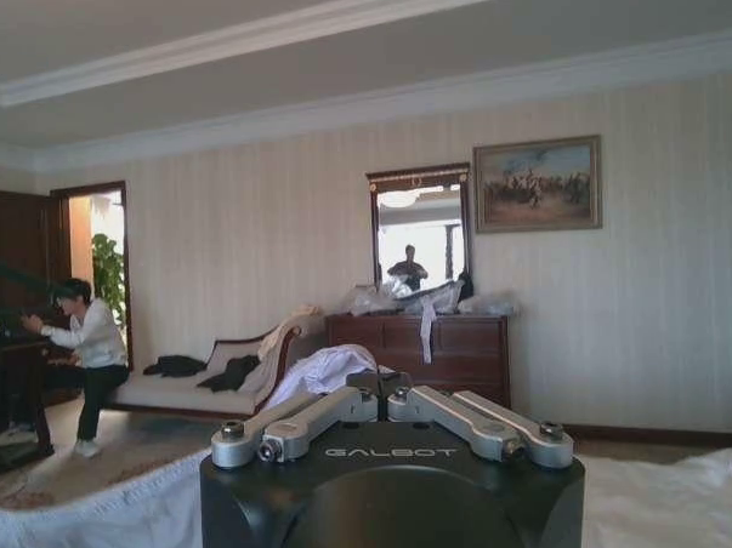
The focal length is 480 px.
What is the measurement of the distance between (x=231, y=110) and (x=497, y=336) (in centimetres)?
269.2

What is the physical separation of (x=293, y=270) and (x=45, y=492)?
2147 millimetres

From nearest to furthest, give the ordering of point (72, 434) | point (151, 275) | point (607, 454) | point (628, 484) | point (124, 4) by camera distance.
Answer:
point (628, 484) < point (124, 4) < point (607, 454) < point (72, 434) < point (151, 275)

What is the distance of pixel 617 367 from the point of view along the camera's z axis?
3.148m

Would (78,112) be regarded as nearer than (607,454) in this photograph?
No

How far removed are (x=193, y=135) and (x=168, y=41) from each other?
1.293 metres

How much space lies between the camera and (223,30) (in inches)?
109.26

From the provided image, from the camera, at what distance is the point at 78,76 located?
3153 mm

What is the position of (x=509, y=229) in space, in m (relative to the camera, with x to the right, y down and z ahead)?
(0.988, -0.307, 3.321)

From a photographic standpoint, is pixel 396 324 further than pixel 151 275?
No

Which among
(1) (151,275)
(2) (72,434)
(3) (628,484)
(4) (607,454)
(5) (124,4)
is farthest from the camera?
(1) (151,275)

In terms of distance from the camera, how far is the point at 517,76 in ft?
10.809

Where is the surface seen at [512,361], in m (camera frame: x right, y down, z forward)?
(1.019, 0.613, 3.342)

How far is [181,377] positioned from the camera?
3.688 m

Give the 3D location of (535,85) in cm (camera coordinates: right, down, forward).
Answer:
(115.8, -129.1, 326.0)

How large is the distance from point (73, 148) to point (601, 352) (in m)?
4.944

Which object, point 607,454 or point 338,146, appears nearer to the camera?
point 607,454

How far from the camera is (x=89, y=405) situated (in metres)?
3.255

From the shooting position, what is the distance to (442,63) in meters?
3.131

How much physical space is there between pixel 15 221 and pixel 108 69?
2.114 meters

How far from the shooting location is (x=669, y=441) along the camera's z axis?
3.046m

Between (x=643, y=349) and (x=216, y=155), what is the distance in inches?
139.76

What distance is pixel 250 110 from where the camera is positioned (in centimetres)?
382.8
